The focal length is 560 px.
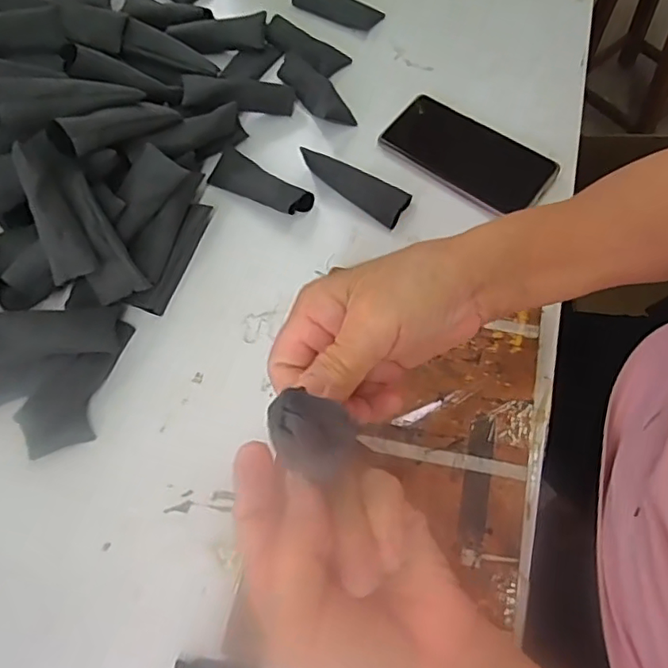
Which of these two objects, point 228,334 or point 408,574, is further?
point 228,334

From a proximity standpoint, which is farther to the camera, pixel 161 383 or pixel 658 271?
pixel 161 383

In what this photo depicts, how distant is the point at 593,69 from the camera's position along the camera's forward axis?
135.1 cm

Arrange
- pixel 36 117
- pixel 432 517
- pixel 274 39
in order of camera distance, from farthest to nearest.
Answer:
pixel 274 39 > pixel 36 117 > pixel 432 517

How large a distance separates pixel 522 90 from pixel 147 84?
358mm

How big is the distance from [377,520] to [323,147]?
411 mm

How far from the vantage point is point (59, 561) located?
1.487 feet

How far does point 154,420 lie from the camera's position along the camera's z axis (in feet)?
1.559

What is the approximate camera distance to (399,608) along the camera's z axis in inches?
8.55

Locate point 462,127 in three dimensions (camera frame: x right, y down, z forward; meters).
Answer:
(0.126, -0.201, 0.505)

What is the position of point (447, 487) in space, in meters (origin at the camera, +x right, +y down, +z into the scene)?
(0.083, 0.104, 0.403)

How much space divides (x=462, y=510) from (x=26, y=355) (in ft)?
1.093

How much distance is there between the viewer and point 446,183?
1.613 feet

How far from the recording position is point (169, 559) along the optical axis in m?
0.439

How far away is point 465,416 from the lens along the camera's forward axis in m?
0.413

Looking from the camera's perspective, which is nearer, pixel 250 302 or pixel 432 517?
pixel 432 517

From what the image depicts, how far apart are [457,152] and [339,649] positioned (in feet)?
1.354

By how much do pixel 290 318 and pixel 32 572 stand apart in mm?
315

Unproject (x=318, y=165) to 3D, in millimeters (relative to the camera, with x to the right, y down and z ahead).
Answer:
(-12, -157, 503)

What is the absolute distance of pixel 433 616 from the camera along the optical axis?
21.9 cm

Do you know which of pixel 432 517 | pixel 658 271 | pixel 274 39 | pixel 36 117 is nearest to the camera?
pixel 658 271

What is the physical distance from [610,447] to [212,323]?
1.108 feet

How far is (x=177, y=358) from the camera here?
0.489 metres
